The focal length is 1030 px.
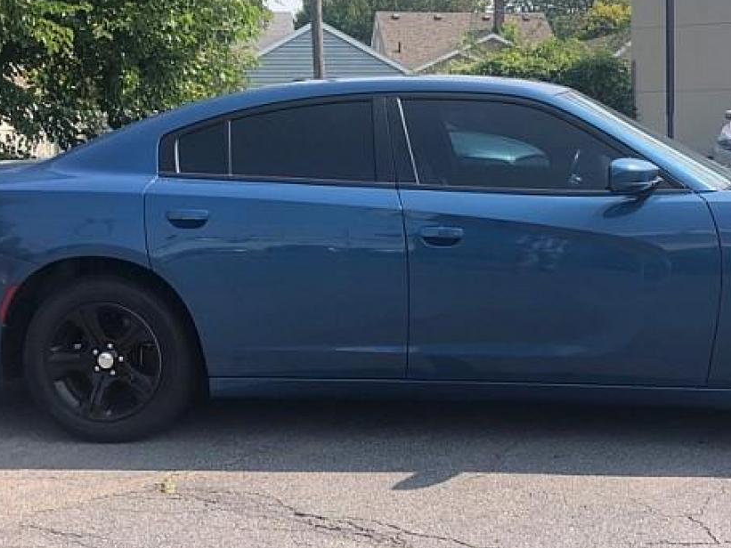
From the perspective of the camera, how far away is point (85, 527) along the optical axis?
3.84 m

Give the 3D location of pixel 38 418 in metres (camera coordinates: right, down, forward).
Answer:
(-1.55, 0.69, 5.11)

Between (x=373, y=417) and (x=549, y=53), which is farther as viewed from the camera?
(x=549, y=53)

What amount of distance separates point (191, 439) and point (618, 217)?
2134 millimetres

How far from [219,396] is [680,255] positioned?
6.82ft

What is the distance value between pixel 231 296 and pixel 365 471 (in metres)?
0.93

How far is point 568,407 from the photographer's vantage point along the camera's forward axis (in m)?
4.89

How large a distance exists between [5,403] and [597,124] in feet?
10.7

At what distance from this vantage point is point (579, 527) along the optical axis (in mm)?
3626

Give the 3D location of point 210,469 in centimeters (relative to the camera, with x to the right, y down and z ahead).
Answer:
(-63, 81, 437)

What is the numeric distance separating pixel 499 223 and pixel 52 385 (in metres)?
2.10

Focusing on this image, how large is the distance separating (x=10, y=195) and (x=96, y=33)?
7.55m

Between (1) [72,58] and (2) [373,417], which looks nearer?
(2) [373,417]

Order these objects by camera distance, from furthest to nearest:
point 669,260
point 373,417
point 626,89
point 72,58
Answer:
point 626,89 > point 72,58 > point 373,417 > point 669,260

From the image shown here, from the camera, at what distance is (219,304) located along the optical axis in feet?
14.7

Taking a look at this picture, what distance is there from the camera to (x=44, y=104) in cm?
1242

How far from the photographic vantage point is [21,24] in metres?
10.5

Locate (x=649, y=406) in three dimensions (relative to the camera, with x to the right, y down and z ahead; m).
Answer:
(1.22, 0.57, 4.36)

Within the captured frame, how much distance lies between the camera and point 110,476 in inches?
171

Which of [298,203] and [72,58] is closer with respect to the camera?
[298,203]

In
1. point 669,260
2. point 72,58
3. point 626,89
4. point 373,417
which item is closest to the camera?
point 669,260

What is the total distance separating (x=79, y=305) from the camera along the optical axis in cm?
459

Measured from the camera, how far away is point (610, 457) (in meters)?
4.26
